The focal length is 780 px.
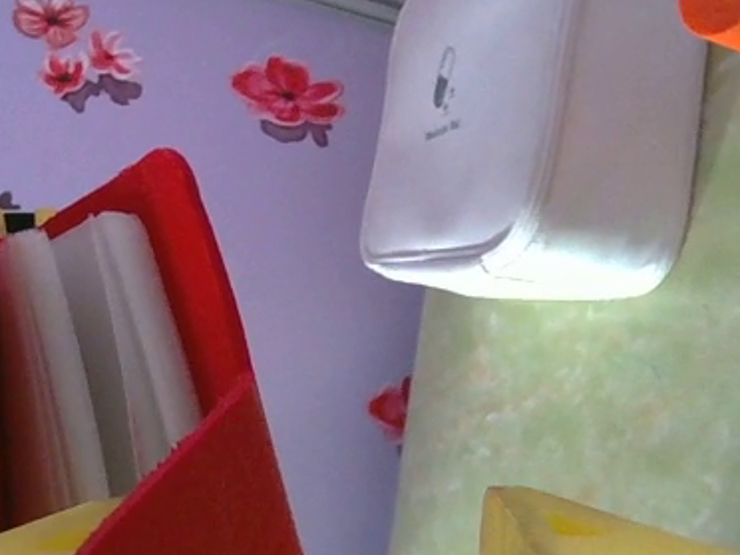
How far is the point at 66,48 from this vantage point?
0.705 meters

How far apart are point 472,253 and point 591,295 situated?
72 mm

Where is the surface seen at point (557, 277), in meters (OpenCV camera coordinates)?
(0.099, -0.001, 0.421)

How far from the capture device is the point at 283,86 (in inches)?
30.49

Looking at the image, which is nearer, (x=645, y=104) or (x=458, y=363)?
(x=645, y=104)

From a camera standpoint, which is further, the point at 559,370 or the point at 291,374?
the point at 291,374

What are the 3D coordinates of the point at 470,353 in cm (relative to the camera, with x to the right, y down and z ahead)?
(7.6, 5.7, 60.9)

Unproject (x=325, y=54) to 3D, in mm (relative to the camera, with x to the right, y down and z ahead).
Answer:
(-47, -231, 791)

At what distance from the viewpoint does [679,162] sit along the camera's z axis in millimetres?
407

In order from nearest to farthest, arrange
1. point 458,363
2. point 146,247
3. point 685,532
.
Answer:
point 146,247
point 685,532
point 458,363

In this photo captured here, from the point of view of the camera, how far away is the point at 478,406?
0.580 metres

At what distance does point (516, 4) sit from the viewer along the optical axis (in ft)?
1.404

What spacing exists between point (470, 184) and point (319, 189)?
13.73 inches

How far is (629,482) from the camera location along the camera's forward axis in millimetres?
418

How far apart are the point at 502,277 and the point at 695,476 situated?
0.131 m

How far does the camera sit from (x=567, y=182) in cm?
39.0

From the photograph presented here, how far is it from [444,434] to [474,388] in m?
0.055

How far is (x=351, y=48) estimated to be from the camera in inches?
31.52

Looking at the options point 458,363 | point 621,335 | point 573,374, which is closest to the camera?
point 621,335

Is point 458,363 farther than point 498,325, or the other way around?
point 458,363

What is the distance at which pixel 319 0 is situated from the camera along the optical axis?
77.9cm

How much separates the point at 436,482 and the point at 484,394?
91mm

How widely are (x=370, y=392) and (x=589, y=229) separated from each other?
42.0cm
